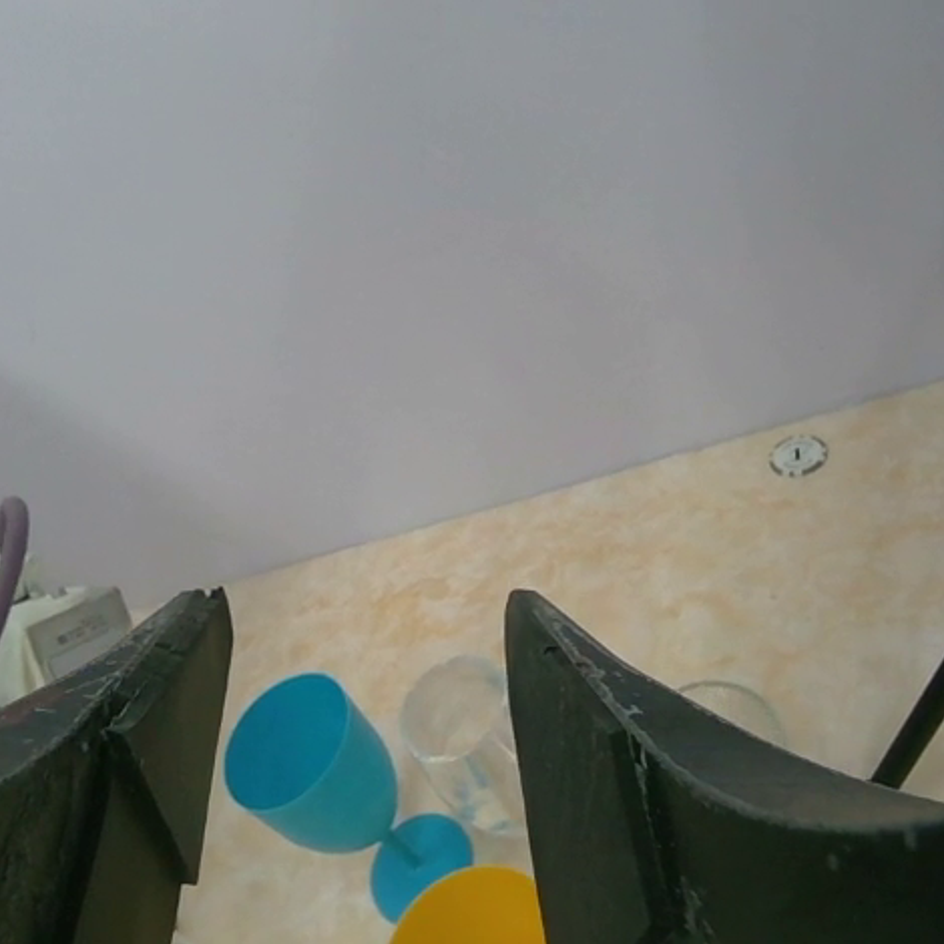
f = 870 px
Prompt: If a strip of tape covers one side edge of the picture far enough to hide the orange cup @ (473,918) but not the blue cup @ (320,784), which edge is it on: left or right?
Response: Right.

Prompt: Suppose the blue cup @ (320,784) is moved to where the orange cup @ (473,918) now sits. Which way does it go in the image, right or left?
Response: Right.

